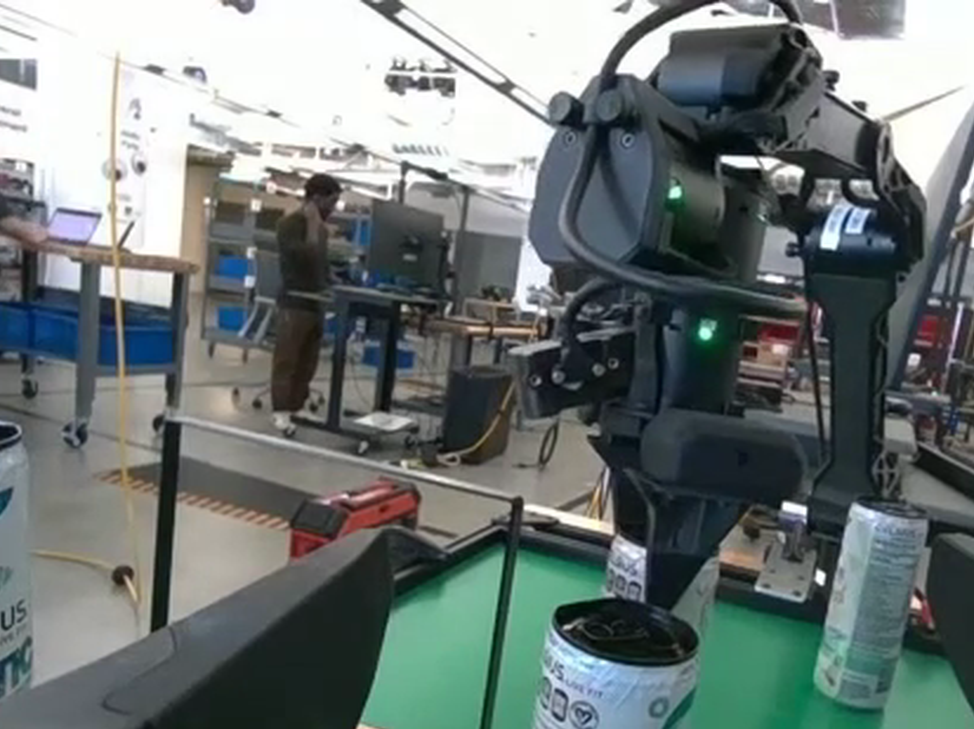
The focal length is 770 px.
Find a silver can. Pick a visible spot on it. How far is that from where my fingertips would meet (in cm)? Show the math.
Where the fingertips would meet: at (664, 566), depth ≈ 11.0 cm
Silver can: at (883, 543), depth ≈ 55.5 cm
Forward = object depth − fingertip depth = 55.5 − 11.0 = 44.5 cm
Right of the fingertips ≈ 20.1 cm
Down from the fingertips ≈ 6.1 cm
Total distance = √(forward² + right² + down²) = √(44.5² + 20.1² + 6.1²) = 49.2 cm
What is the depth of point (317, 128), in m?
5.064
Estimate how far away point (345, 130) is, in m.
5.098
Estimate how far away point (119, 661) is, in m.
0.067
